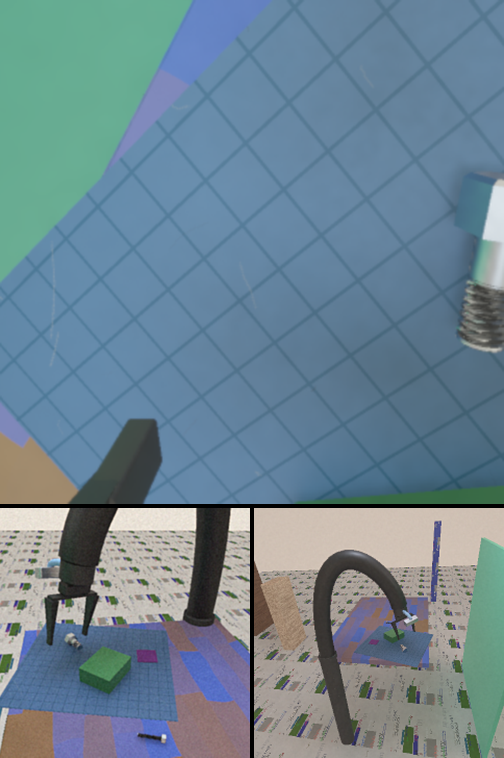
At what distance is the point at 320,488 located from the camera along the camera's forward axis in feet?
0.640

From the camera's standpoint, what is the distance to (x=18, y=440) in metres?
0.240

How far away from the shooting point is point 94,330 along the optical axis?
211mm

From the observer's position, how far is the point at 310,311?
178mm

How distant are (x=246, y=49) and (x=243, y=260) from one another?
69 mm

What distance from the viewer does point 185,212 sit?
185mm

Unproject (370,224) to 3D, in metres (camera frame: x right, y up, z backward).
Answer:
(0.038, 0.009, -0.164)

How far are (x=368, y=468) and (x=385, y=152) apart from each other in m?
0.114

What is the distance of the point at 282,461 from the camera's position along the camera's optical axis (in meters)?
0.197

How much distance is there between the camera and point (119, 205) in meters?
0.193

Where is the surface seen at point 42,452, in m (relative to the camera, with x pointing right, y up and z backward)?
(-0.089, -0.087, -0.237)

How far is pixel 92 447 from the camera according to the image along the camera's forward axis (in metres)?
0.227

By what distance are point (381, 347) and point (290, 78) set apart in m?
0.093

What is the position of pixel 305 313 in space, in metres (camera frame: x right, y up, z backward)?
(0.019, -0.021, -0.179)

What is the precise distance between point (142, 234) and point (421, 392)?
114 mm

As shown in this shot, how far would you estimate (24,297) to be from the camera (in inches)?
8.59
